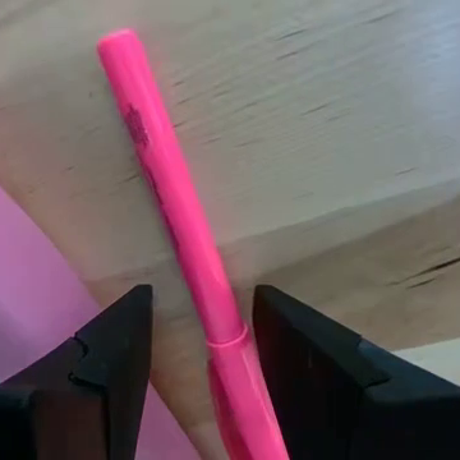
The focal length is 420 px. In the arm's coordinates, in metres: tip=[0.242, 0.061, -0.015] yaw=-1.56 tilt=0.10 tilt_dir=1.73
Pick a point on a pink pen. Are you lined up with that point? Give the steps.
Pink pen: pixel (178, 211)
Where the gripper would land: (210, 305)
Error right in the picture ≈ -0.009 m
Error up in the picture ≈ 0.026 m
Picture right, in the arm's axes = (cos(yaw), sin(yaw)) = (cos(-1.56), sin(-1.56)) = (0.011, -1.000)
Picture up, in the arm's axes = (-sin(yaw), cos(yaw)) = (1.000, 0.011)
Move = error right × picture right + error up × picture up = -0.009 × (0.011, -1.000) + 0.026 × (1.000, 0.011) = (0.026, 0.009) m
New position = tip + move = (0.242, 0.061) + (0.026, 0.009) = (0.268, 0.070) m
Distance to move = √(0.026² + 0.009²) = 0.028 m
Lined up (within 0.02 m)? 0.028 ≥ 0.02, so no
